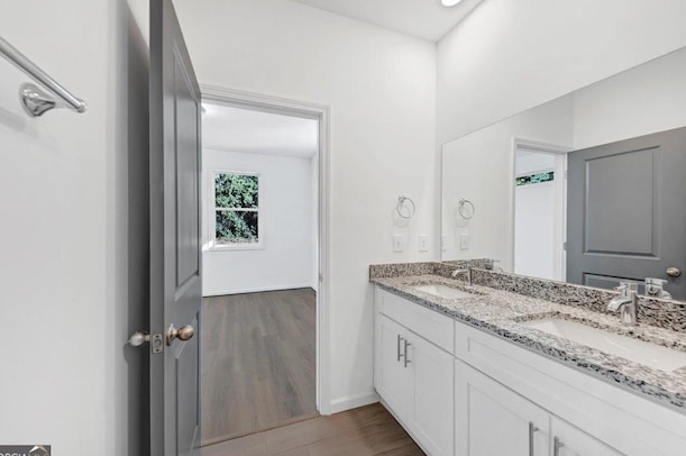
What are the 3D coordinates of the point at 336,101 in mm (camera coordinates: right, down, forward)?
(-49, -889, 2011)

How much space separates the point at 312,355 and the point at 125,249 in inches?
91.4

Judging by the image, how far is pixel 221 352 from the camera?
2.90 metres

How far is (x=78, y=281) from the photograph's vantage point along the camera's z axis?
676 mm

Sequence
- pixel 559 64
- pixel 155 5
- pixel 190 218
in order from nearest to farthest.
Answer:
pixel 155 5, pixel 190 218, pixel 559 64

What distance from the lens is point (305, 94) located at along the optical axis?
6.33 feet

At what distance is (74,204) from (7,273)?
233 mm

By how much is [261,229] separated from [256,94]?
3.86 metres

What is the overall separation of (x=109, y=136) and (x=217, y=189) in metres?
4.63

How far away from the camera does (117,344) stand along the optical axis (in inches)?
32.2

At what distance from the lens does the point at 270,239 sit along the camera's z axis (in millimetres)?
5500

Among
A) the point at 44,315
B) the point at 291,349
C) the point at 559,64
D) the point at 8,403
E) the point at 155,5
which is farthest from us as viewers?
the point at 291,349

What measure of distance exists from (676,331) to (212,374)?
2879 mm

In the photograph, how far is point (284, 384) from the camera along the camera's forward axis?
2322 millimetres

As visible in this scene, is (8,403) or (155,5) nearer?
(8,403)

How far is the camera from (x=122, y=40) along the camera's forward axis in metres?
0.89

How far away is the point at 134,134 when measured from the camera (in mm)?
985

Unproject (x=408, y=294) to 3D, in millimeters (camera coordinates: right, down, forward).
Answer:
(385, 397, 1694)

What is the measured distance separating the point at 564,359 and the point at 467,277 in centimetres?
112

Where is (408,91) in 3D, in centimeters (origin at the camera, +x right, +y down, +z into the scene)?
(51, -107, 225)

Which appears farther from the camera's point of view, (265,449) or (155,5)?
(265,449)

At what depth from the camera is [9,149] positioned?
496mm

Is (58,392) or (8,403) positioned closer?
(8,403)
